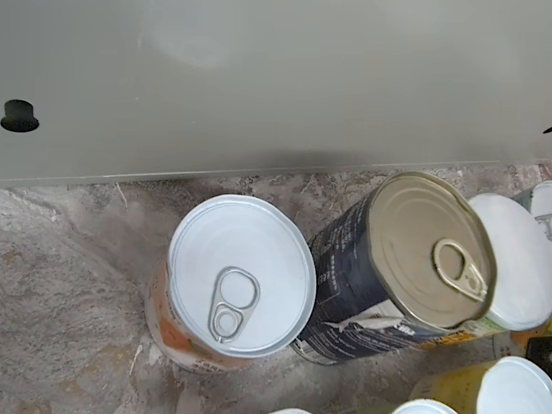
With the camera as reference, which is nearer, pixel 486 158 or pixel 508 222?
pixel 508 222

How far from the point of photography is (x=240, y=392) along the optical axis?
264 millimetres

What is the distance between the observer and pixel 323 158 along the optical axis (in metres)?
0.321

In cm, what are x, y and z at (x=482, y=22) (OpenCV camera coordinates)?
(9.8, -8.1, 22.4)

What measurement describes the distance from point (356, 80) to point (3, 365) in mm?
215

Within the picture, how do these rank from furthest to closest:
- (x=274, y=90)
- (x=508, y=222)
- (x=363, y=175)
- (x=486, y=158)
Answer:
1. (x=486, y=158)
2. (x=363, y=175)
3. (x=508, y=222)
4. (x=274, y=90)

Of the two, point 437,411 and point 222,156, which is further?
point 222,156

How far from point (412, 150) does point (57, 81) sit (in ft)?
0.816

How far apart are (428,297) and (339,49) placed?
111 mm

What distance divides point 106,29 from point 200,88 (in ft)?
0.174

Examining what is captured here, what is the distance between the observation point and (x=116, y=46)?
0.181 m

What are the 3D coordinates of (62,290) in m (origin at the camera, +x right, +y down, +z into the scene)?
(-0.111, 0.041, 0.247)

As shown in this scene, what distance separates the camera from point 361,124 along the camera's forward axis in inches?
11.45

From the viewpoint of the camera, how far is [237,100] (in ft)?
0.766

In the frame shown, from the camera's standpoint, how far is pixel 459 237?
0.754 ft

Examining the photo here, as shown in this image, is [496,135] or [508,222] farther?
[496,135]

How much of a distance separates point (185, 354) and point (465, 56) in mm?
204

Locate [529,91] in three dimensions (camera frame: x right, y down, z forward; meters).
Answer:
(0.165, -0.070, 0.306)

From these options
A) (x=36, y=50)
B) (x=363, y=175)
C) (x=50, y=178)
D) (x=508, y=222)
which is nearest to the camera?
(x=36, y=50)

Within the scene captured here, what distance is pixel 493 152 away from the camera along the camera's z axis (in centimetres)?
40.2

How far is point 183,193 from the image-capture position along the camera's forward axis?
0.296 metres

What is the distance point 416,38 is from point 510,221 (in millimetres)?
123

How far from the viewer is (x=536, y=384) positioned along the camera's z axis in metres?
0.276
